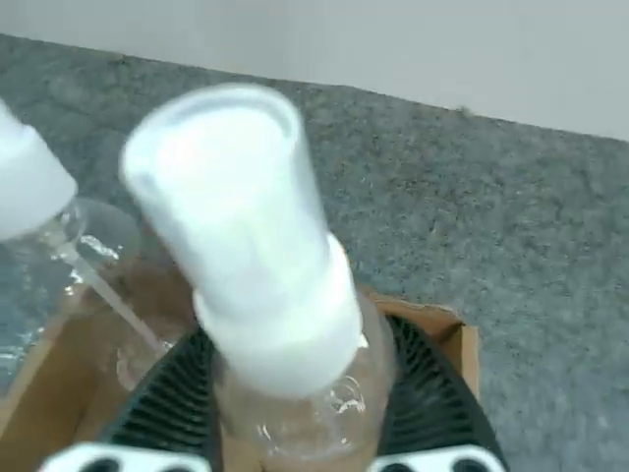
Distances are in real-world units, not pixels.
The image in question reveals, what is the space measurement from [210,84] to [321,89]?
0.241 ft

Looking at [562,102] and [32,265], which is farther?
[562,102]

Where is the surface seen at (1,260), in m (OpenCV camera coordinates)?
(-0.162, 0.012, 0.221)

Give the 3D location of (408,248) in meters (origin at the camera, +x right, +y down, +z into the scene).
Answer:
(0.042, 0.006, 0.226)

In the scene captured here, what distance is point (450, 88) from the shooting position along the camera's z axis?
271 mm

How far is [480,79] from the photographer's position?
261mm

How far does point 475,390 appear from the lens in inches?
5.95

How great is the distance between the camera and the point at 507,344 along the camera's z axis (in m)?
0.201

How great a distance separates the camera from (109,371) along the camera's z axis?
0.186m

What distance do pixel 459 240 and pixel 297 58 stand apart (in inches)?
6.00

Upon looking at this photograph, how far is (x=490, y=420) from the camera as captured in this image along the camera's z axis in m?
0.183

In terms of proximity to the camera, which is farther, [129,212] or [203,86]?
[203,86]

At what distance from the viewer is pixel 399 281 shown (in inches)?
8.52

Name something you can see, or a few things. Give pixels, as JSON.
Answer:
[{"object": "capped bottle", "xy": [251, 247]}]

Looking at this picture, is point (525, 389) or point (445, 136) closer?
point (525, 389)

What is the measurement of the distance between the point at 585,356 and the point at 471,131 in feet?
0.459

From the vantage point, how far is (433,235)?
0.231 meters

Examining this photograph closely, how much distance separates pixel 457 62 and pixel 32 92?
26.7 cm
